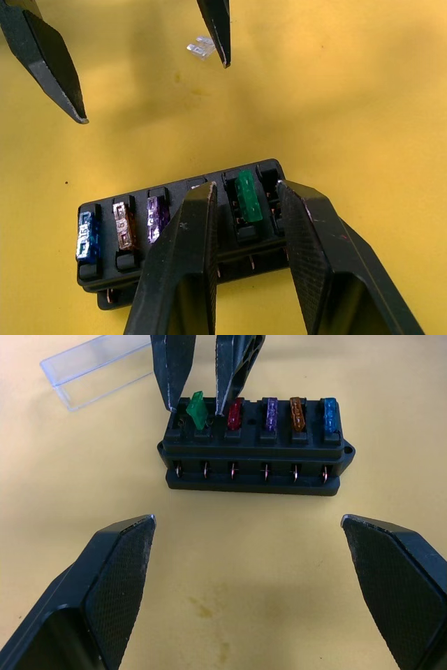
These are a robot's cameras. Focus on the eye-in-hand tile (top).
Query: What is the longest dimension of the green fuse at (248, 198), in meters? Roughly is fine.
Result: 0.02
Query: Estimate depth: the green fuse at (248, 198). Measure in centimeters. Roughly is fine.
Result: 11
